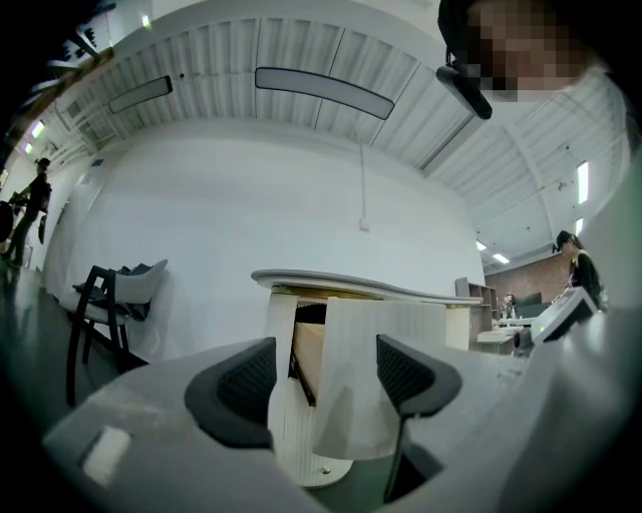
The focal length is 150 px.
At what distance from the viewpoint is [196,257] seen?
2.465 ft

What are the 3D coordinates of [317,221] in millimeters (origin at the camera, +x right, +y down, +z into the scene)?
(-55, -260, 1026)

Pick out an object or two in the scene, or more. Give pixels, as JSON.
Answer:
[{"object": "open drawer", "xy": [371, 371]}]

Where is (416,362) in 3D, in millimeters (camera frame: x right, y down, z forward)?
(49, 55, 65)

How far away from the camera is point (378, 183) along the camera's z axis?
132.7 cm

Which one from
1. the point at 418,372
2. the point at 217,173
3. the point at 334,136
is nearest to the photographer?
the point at 418,372

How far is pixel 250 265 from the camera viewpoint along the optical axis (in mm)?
830

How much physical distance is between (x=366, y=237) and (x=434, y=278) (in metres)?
0.750

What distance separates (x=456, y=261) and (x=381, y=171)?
126.5cm

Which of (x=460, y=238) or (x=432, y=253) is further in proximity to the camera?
(x=460, y=238)

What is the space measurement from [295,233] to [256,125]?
1.367 metres

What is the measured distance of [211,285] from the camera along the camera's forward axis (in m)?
0.737

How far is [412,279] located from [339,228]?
2.304ft

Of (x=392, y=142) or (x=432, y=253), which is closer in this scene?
(x=432, y=253)

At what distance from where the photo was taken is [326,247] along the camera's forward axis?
98.5 centimetres

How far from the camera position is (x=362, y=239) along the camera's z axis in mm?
1078

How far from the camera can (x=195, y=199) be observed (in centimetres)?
83.8

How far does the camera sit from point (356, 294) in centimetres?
35.4
